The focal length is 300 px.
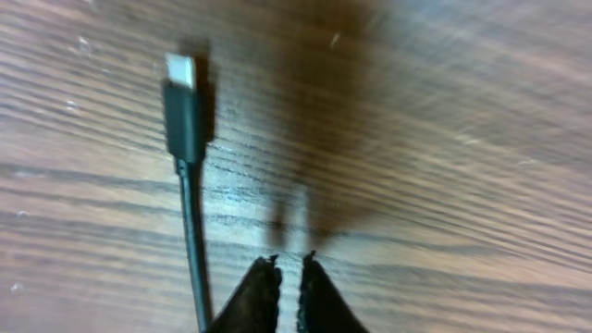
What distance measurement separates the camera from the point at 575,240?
0.093m

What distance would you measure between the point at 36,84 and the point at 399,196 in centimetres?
10.9

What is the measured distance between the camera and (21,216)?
0.107m

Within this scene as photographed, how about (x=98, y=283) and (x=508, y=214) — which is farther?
(x=98, y=283)

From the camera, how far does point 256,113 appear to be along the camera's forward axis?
3.23 inches

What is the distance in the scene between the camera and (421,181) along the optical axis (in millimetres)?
88

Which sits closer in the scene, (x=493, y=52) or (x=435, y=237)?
(x=493, y=52)

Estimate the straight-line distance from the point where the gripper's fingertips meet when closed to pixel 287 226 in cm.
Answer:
1.5

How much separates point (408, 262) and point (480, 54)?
0.068 m

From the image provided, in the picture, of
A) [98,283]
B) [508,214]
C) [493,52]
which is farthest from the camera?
[98,283]

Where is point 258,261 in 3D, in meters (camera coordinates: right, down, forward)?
(-0.011, 0.030, 0.094)

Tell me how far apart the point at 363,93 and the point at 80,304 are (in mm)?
145

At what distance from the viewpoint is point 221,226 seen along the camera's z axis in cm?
10.1

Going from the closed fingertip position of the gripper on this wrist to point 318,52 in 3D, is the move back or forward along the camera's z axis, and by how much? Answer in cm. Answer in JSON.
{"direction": "back", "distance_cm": 2.1}

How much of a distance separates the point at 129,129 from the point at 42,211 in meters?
0.052

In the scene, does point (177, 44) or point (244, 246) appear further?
point (244, 246)

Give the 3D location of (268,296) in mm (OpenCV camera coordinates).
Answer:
(-6, 30, 68)

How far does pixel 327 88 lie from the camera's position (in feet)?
0.254

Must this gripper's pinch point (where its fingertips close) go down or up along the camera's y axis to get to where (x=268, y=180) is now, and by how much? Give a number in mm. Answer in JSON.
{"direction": "up", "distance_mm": 30}

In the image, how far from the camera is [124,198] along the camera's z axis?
10.0 centimetres

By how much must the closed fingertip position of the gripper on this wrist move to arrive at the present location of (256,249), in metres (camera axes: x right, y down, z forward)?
(-0.013, -0.005, 0.010)

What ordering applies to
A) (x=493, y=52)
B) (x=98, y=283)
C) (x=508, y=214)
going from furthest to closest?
(x=98, y=283) → (x=508, y=214) → (x=493, y=52)

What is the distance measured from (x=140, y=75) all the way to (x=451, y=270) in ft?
0.378

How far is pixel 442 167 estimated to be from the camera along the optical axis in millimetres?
85

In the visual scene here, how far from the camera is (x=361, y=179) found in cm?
8.9

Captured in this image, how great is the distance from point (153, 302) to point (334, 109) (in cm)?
10.9

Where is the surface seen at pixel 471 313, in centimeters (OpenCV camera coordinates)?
(6.7, 5.5, 11.1)
